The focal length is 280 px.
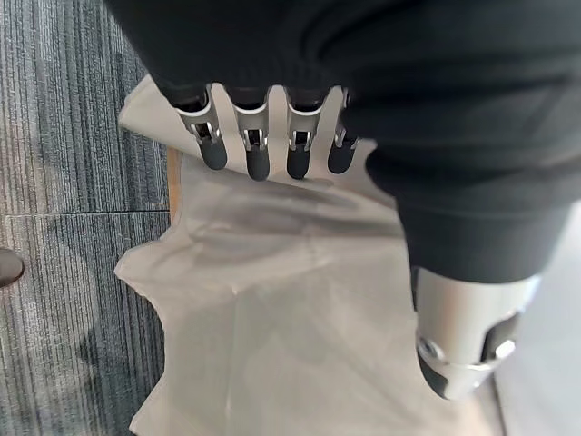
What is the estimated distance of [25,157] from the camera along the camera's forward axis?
426 mm

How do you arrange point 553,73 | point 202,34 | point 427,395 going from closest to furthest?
point 553,73
point 202,34
point 427,395

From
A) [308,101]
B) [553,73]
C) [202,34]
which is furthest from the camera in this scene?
[308,101]

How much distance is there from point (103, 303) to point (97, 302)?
0.010 metres

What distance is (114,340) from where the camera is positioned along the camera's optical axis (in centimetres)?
50.1

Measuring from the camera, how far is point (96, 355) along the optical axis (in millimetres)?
485

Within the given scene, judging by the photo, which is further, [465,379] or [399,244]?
[399,244]

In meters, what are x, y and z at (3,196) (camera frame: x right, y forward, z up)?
(-0.428, 0.411, 0.055)

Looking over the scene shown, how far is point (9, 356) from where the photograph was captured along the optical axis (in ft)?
1.368

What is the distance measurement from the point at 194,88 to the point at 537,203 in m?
0.103

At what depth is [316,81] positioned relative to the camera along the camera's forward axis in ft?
0.221

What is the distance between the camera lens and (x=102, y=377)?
1.607ft

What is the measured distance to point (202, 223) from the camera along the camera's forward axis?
23.6cm

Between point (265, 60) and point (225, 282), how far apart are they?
18.6 cm

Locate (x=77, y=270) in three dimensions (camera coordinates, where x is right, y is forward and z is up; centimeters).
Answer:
(-36.0, 46.8, -5.9)

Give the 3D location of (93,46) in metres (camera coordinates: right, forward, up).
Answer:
(-0.343, 0.477, 0.316)

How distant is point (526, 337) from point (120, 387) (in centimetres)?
60.6

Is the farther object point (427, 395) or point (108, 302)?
point (108, 302)

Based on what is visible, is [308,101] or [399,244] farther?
[399,244]

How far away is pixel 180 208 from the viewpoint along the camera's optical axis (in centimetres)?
26.9

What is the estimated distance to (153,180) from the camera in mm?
538

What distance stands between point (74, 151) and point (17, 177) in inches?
3.37

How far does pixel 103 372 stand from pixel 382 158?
61.1 centimetres
